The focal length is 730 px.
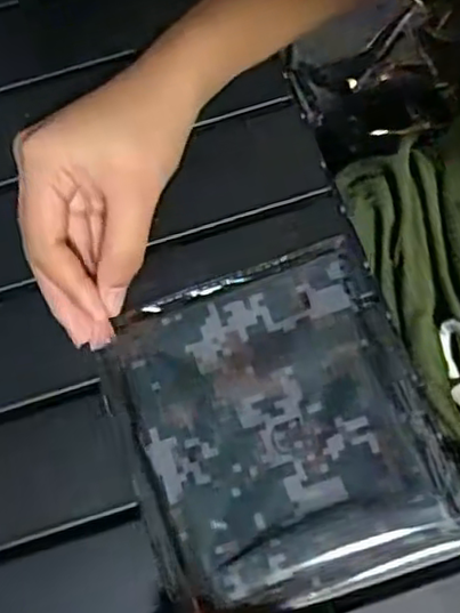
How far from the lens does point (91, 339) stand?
0.336 metres

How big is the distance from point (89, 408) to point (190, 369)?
0.169ft

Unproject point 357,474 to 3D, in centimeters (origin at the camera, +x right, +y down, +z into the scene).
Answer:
(5.2, 6.8, 31.7)

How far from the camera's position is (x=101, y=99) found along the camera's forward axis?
0.317 metres

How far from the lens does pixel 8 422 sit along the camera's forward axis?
343mm

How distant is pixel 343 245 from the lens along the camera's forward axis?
357mm

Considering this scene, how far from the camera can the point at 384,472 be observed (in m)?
0.315

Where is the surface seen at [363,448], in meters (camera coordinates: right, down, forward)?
(0.055, 0.058, 0.320)

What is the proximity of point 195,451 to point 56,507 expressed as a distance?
70mm

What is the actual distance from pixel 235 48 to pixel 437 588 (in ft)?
0.826

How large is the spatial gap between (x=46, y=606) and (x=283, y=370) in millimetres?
142

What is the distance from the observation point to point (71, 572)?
32.6 cm

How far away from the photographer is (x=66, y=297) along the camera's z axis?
32.2 centimetres

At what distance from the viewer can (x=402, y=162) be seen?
468 mm

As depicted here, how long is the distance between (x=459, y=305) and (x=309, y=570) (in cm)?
18.0

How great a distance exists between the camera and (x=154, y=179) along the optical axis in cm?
31.8

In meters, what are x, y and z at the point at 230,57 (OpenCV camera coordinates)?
(0.000, -0.120, 0.339)
